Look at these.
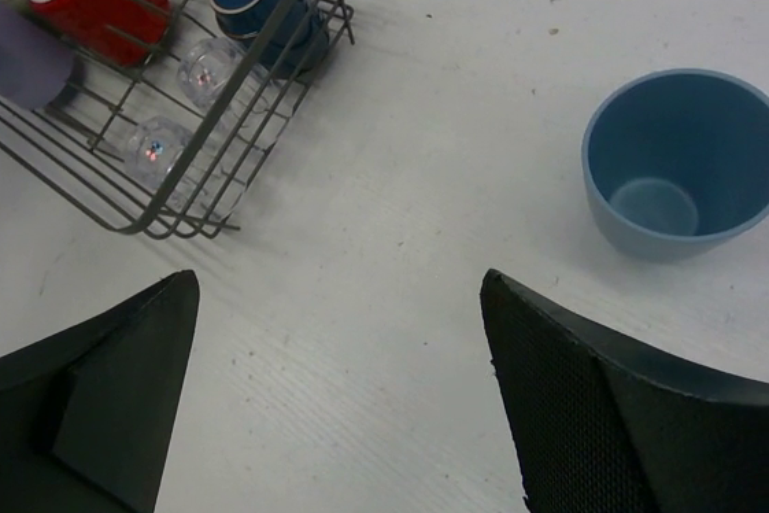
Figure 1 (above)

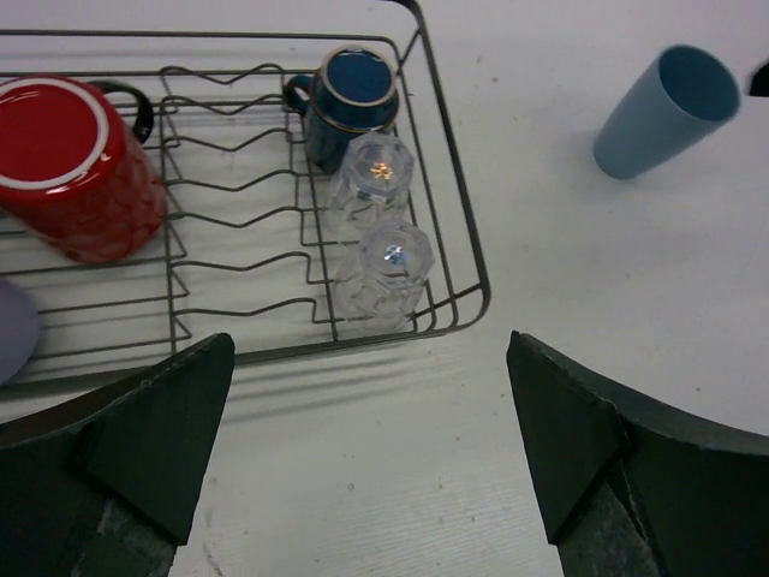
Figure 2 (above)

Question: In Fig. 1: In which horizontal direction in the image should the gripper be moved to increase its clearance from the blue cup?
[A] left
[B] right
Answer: [A]

